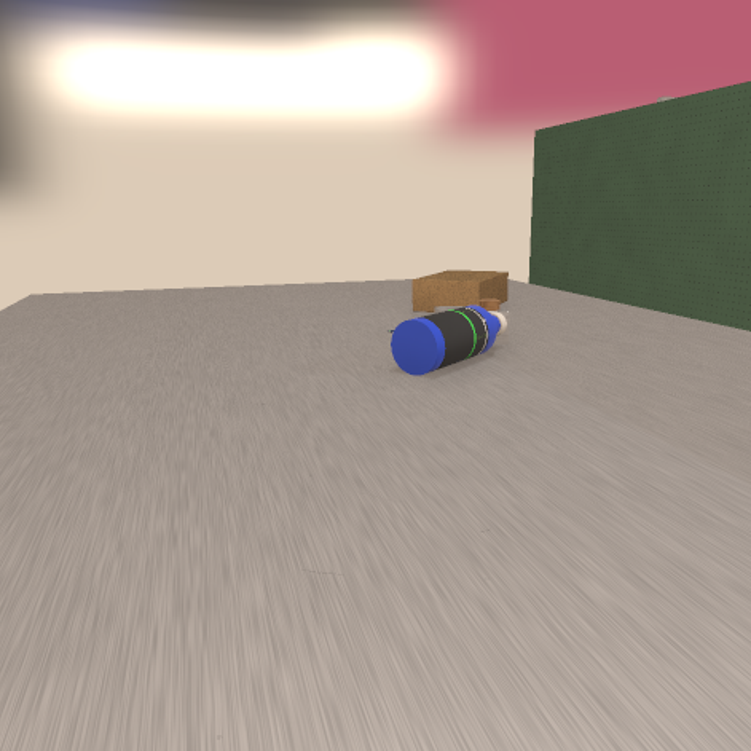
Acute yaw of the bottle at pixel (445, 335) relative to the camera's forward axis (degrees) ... 38 deg
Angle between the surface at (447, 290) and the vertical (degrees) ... 0 deg
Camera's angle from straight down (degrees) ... 76 deg
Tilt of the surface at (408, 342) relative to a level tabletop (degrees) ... 90 deg
